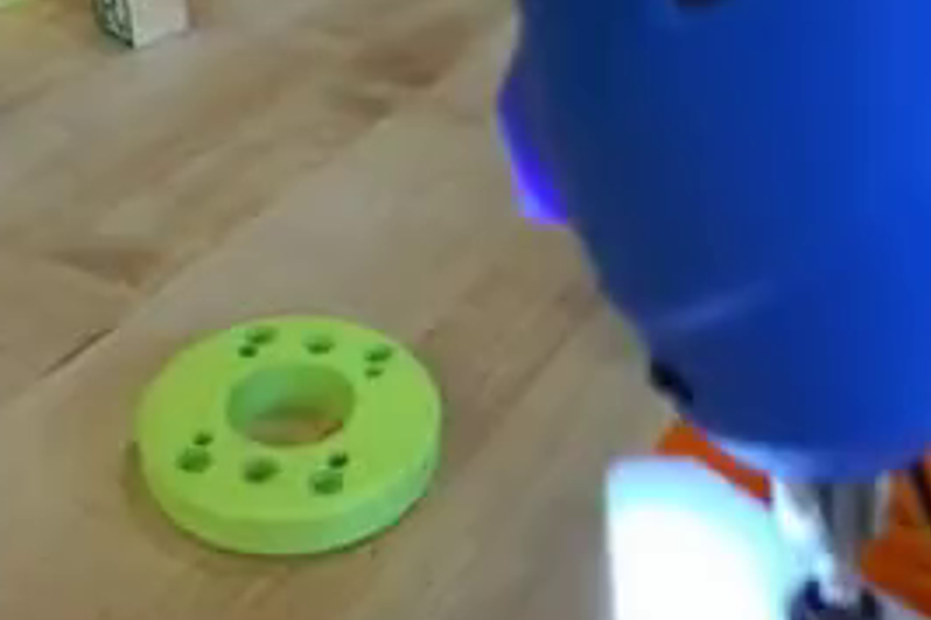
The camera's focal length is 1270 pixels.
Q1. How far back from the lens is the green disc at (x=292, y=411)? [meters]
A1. 0.399 meters

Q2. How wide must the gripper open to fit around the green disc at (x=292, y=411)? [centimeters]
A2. 8.6 centimeters

